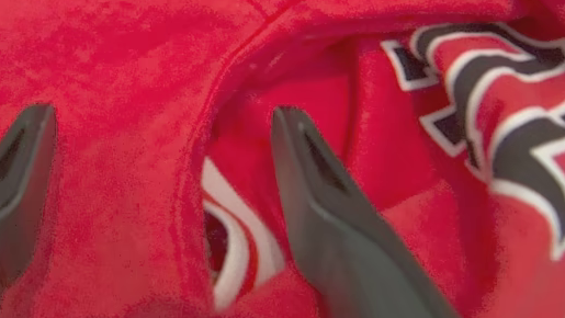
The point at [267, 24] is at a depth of 108mm.
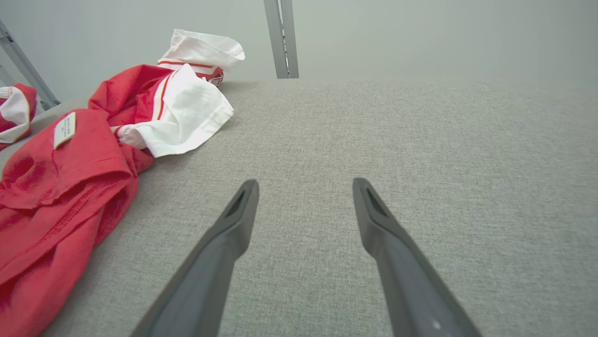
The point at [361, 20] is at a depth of 624mm.
